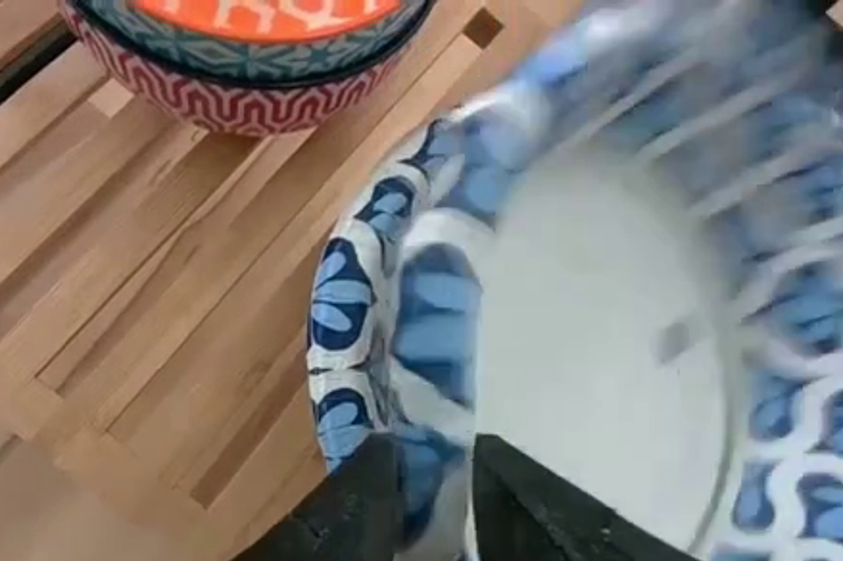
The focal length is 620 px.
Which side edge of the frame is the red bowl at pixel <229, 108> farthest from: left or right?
Right
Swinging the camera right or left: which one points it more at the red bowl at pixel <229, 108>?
Left
